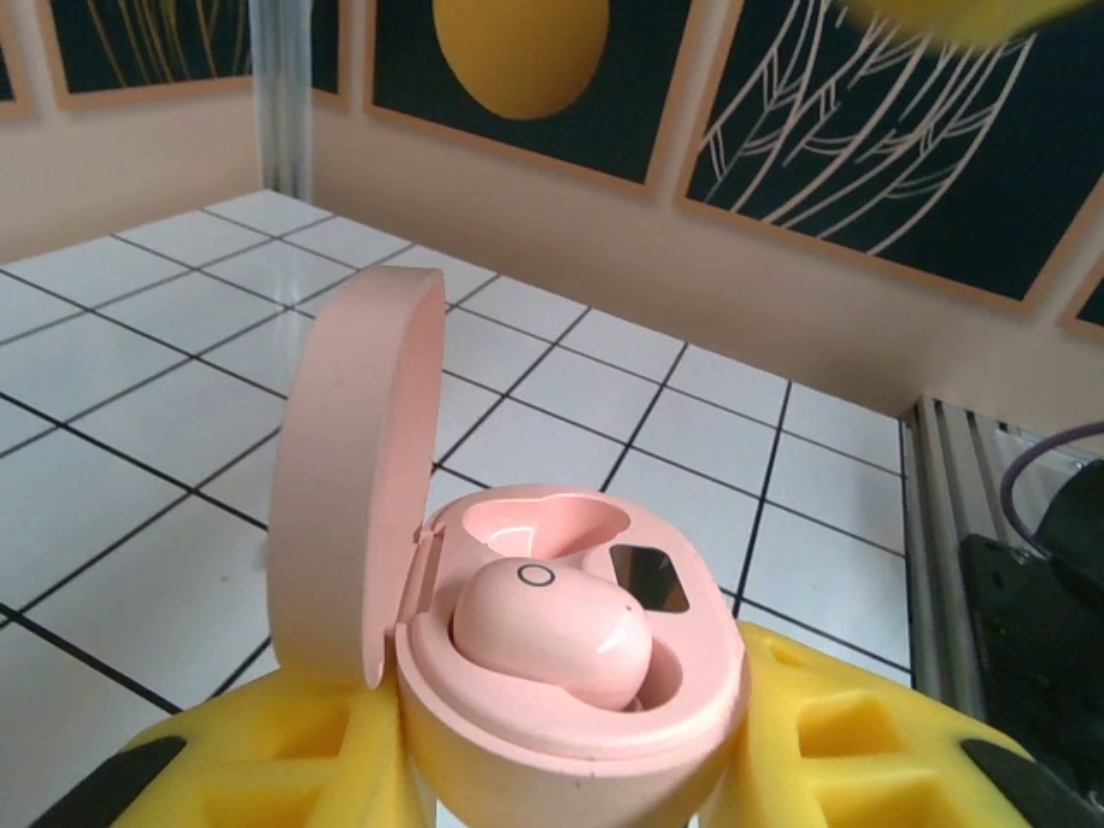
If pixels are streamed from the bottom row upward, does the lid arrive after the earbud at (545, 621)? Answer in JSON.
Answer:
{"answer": "yes"}
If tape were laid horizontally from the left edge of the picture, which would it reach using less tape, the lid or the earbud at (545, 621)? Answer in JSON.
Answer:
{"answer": "the lid"}
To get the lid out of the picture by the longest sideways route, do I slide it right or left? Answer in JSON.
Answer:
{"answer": "right"}
